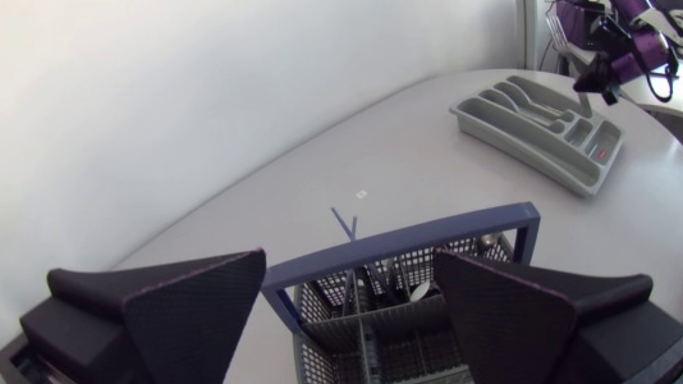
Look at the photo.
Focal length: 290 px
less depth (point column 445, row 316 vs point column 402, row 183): point column 445, row 316
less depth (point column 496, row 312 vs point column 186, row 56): point column 496, row 312
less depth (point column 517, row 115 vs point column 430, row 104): point column 517, row 115
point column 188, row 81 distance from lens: 0.520 metres
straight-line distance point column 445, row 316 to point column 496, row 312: 0.233 metres
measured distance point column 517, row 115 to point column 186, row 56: 0.698 metres
